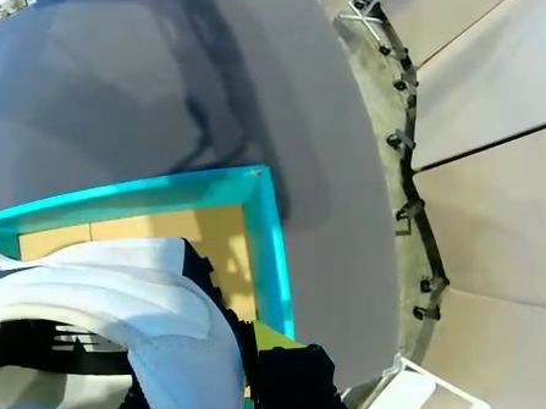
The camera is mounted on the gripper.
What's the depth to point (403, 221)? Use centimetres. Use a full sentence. The range from the camera to point (403, 221) is 129.6 centimetres.
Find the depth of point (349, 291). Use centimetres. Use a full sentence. From the viewpoint of this photo, point (349, 291) is 36.2 centimetres away.
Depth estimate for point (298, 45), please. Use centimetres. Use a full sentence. Point (298, 45) is at a depth of 40.3 centimetres.
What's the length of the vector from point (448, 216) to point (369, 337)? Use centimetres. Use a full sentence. Point (448, 216) and point (369, 337) sit about 101.6 centimetres from each other.
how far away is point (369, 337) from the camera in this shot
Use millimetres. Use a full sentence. From the viewpoint of this photo, point (369, 337) is 361 millimetres away.
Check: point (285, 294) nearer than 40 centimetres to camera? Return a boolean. True
